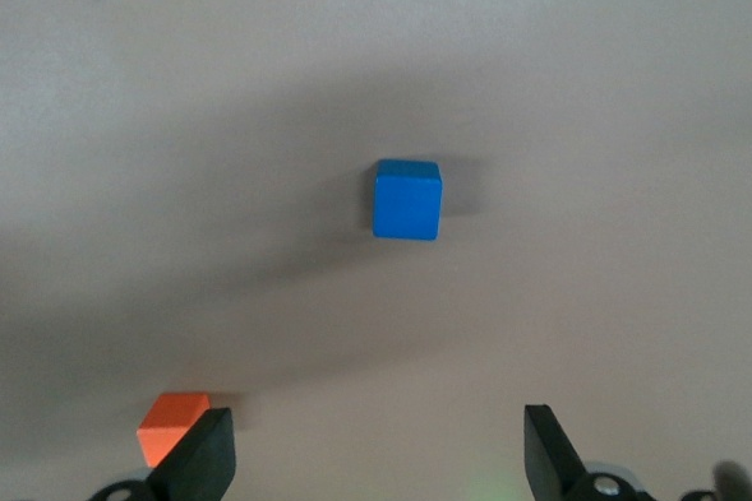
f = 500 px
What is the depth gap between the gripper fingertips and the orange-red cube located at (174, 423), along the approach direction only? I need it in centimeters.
28.3
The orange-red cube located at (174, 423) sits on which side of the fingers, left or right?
left
